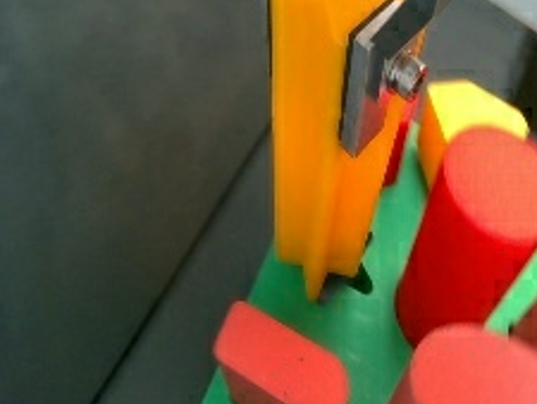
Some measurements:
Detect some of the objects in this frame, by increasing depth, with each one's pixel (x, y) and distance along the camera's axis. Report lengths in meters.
yellow hexagonal block: [452, 108]; 0.254 m
red block: [392, 170]; 0.273 m

